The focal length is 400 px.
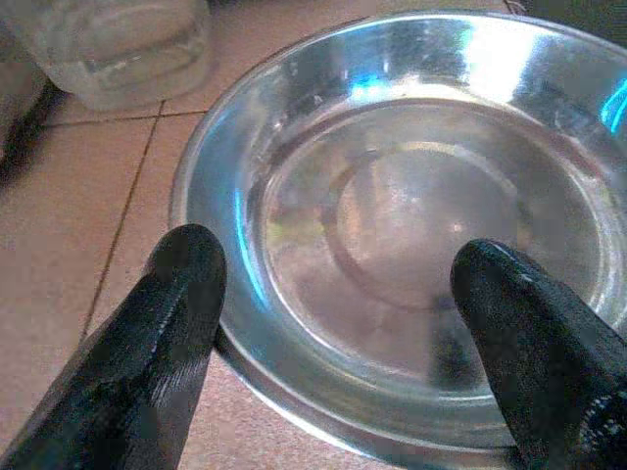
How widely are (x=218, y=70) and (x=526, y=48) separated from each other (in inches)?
5.96

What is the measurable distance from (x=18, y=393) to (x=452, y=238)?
162mm

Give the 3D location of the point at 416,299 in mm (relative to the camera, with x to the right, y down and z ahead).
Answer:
(31, 21, 127)

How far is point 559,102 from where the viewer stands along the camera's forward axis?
0.496ft

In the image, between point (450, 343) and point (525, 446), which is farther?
point (450, 343)

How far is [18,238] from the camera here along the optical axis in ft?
0.57

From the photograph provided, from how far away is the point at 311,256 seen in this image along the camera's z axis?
0.14 meters

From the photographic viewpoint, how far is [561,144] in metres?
0.15

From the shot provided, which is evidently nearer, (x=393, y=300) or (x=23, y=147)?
(x=393, y=300)

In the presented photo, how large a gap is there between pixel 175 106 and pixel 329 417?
0.18 metres

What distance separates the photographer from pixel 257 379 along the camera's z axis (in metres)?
0.09

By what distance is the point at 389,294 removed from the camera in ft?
0.42

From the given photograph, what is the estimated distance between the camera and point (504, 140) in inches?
6.27

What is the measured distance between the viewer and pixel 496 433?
8.4cm

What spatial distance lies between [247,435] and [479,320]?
0.08 metres

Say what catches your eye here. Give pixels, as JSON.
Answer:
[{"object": "clear container", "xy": [118, 48]}]

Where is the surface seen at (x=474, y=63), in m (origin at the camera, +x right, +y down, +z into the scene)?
(0.063, -0.070, 0.160)

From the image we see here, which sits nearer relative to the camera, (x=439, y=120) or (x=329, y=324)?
(x=329, y=324)
